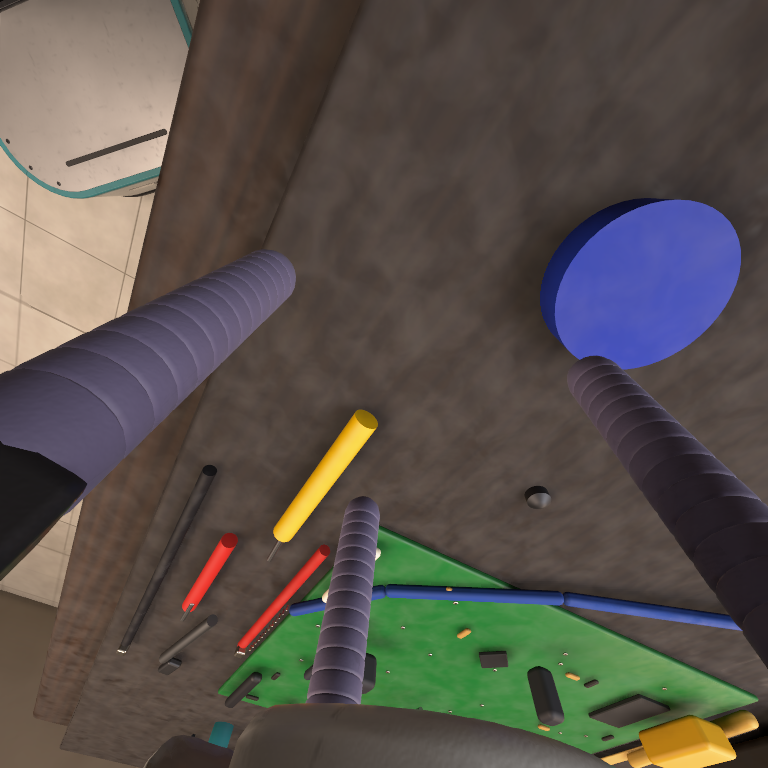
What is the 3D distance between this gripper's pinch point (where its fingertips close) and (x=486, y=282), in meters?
0.229

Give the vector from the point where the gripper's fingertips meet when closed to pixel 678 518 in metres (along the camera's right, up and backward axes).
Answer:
(0.052, -0.023, 0.068)

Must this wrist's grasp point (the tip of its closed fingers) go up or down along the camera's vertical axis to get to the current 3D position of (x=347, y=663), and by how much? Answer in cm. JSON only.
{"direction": "down", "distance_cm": 8.4}

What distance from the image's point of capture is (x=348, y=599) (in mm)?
126

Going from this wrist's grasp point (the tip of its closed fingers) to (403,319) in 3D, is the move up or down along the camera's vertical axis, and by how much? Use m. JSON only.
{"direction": "up", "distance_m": 0.070}

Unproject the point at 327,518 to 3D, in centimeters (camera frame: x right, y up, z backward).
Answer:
(-8.2, -19.5, -50.5)

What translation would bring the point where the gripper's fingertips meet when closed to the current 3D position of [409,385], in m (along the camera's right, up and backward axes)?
(0.019, 0.003, -0.247)

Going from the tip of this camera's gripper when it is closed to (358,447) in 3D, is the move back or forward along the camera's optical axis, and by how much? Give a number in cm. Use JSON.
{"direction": "forward", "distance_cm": 26.0}

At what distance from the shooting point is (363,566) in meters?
0.138

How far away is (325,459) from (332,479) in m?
0.028

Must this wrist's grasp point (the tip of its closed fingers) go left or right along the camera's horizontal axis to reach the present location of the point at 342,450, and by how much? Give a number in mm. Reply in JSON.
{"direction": "left", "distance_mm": 57}

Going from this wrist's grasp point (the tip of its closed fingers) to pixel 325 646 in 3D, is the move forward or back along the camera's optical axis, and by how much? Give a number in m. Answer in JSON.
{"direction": "back", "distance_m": 0.025}

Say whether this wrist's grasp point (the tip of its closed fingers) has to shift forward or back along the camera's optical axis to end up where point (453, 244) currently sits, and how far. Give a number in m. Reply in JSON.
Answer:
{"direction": "forward", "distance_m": 0.172}

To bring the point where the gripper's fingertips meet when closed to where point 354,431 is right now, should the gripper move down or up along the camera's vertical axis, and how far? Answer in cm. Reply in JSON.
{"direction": "down", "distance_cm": 4.8}

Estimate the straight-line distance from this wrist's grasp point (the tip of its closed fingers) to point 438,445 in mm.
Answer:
301

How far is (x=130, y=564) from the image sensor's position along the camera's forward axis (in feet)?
2.221

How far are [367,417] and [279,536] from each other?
0.764 feet

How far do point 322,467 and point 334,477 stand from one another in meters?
0.019

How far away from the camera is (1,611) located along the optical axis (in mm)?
2102

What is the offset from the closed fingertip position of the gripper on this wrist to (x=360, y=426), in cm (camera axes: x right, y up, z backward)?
(-3.5, -4.2, -24.2)
